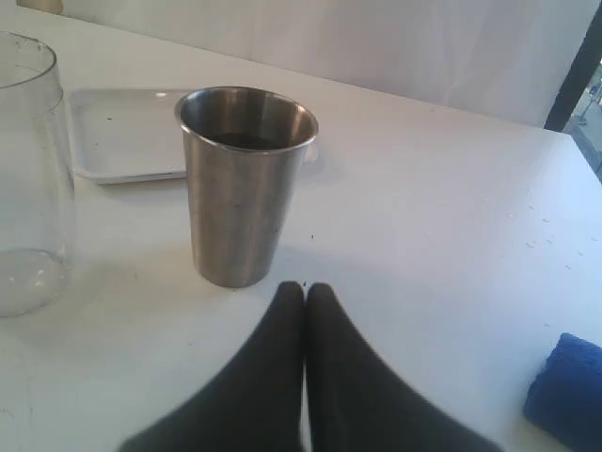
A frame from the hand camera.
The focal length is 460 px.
Is the blue cloth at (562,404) at a distance of less than 0.5 m from the tips of the gripper fingers? Write 1 for yes and 0 for no. -> 1
Is the white tray at (126,132) at a distance of less than 0.2 m from the tips of the gripper fingers? Write 1 for yes and 0 for no. -> 0
